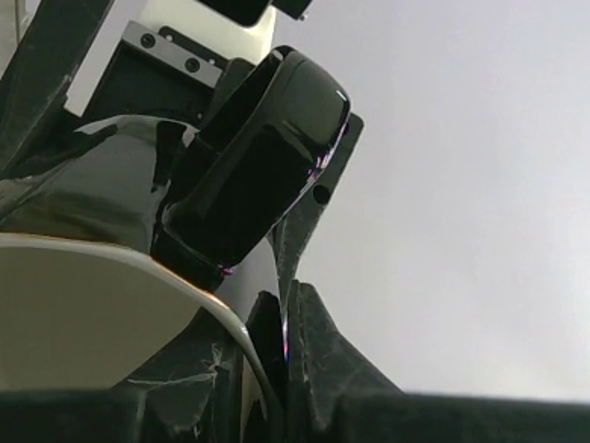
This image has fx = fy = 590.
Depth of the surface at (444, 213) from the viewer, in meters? around 0.86 m
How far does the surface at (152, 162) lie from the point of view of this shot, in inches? around 5 in
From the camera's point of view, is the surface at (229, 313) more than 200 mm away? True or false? false
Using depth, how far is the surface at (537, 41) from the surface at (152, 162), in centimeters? around 79 cm
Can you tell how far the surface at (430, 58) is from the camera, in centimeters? around 81 cm
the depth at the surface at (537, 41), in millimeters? around 801 mm
